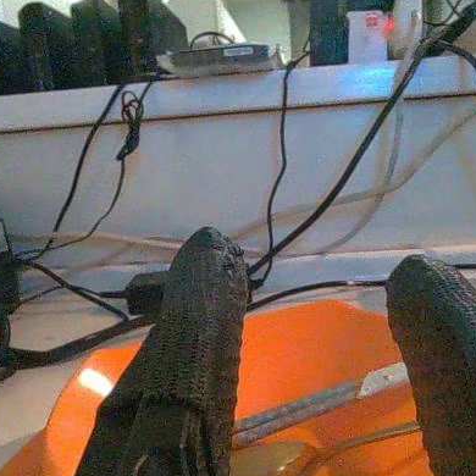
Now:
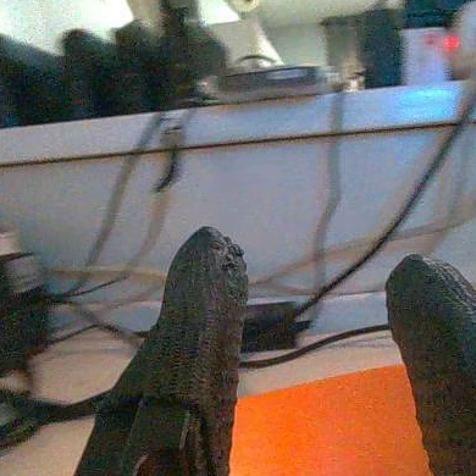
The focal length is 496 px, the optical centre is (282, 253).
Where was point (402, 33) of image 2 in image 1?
[346, 15]
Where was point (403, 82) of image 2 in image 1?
[346, 60]
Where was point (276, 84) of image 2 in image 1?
[229, 61]
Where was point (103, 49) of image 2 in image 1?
[62, 23]
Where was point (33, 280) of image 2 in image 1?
[0, 244]
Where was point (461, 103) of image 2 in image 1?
[396, 81]
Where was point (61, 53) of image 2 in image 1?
[20, 26]
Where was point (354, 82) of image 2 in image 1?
[301, 60]
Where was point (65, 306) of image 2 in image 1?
[32, 270]
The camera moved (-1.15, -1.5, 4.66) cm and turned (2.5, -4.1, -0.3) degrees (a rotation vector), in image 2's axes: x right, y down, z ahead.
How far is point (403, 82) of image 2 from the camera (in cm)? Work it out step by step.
Match in image 1: (346, 60)
Lens distortion: small
Without the rotation = (346, 60) rotated by (-2.5, 4.1, 0.3) degrees = (382, 83)
Parallax in x = 382 - 403 = -21 px
Pixels from centre = 382 - 282 = 100 px
Depth = (focal length * move right - pixels from centre * move ahead) / parallax = (496 * (-1.15) - 100 * 4.66) / (-21) = (-570.4 - 466) / (-21) = -1036.4 / (-21) = 49.4 cm
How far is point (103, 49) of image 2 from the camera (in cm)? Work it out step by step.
Match in image 1: (62, 23)
Lens distortion: small
Without the rotation = (62, 23) rotated by (-2.5, 4.1, 0.3) degrees = (108, 54)
Parallax in x = 108 - 103 = 5 px, too small to triangulate
Estimated depth ~ 56.3 cm
